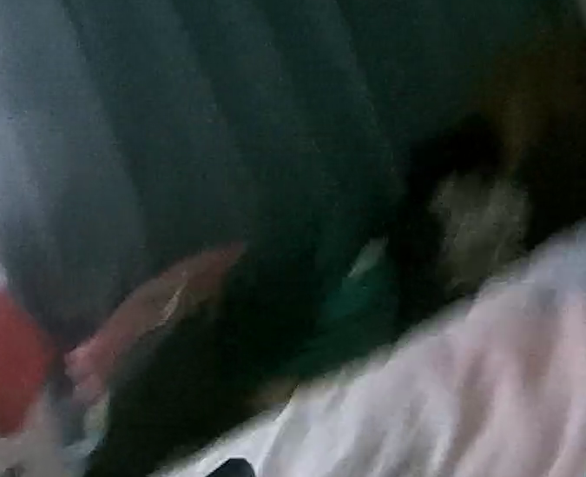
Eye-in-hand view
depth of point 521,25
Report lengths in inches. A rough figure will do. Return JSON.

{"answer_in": 52}

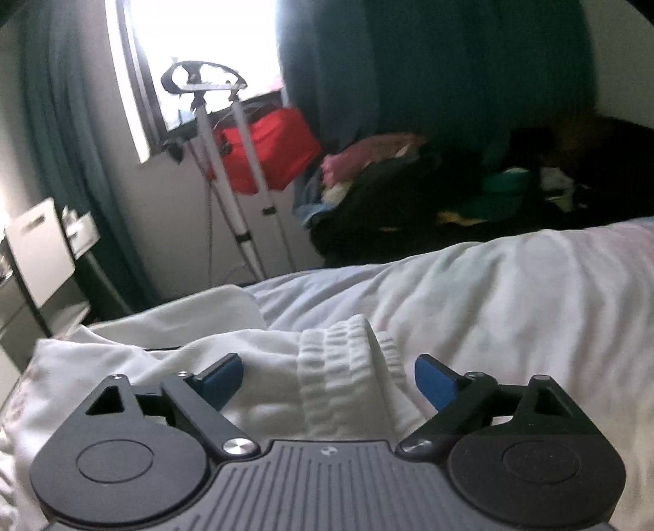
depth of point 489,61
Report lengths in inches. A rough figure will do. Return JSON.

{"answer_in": 32}

